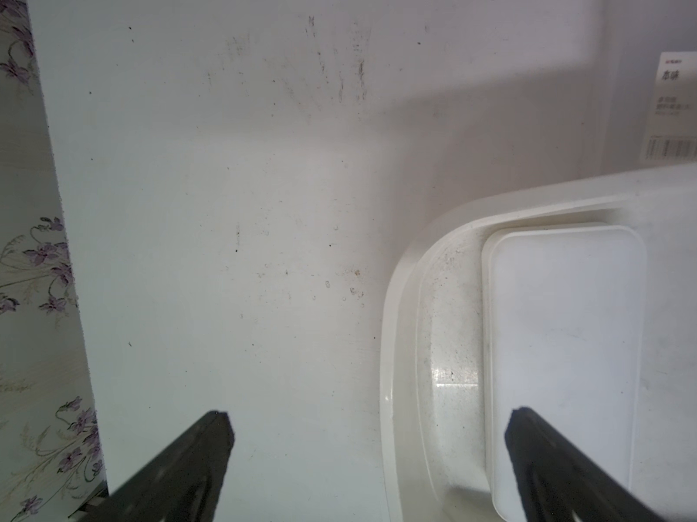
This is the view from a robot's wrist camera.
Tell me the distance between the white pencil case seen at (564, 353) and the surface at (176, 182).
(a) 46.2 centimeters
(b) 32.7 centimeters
(b) 32.7 centimeters
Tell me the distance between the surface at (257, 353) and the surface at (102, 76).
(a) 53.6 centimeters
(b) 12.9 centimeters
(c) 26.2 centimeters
(c) 26.2 centimeters
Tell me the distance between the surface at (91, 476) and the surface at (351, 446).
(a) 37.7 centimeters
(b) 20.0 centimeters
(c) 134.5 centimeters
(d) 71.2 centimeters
(a) 37.7 centimeters
